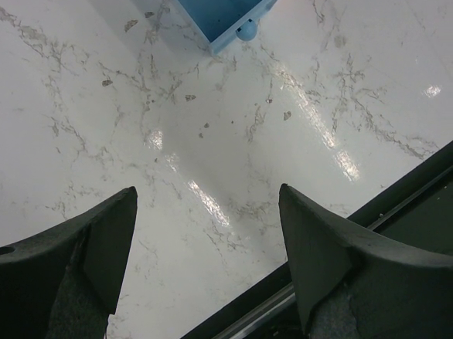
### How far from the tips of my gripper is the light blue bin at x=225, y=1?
22.4 centimeters.

